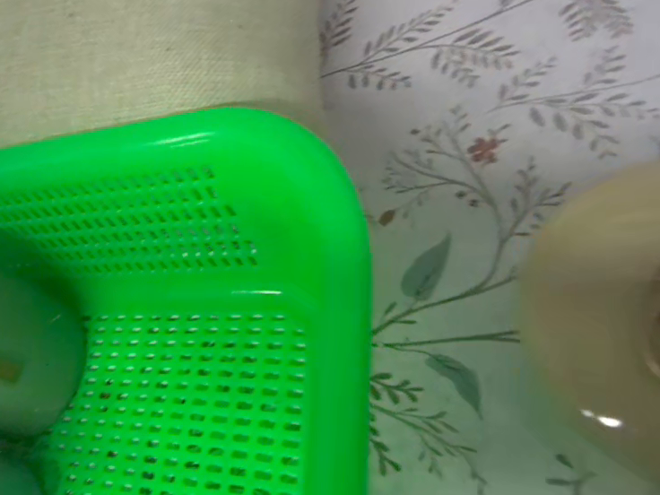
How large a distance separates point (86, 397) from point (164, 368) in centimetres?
5.1

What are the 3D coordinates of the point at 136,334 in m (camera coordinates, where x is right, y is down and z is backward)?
(-0.106, 0.045, -0.318)

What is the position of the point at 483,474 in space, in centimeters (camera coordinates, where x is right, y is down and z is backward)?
(5.3, 7.8, -25.4)

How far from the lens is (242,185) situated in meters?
0.245

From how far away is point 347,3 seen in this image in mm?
366

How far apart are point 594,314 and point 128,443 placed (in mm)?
217

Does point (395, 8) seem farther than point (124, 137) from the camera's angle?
Yes

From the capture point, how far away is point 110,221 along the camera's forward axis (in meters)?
0.280

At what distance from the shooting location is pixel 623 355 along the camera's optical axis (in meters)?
0.168

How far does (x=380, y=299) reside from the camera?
11.47 inches

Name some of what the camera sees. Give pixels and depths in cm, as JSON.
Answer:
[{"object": "small gold sticker", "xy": [2, 369], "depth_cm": 25.9}, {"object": "basket", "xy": [245, 144], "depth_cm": 22.8}]

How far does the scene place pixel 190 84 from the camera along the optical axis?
0.249 m

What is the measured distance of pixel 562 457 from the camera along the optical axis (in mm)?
251

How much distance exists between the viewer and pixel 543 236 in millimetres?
192

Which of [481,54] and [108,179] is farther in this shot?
[481,54]

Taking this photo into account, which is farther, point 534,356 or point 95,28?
point 95,28

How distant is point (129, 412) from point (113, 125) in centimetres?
13.9

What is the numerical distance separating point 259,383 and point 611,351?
0.517ft
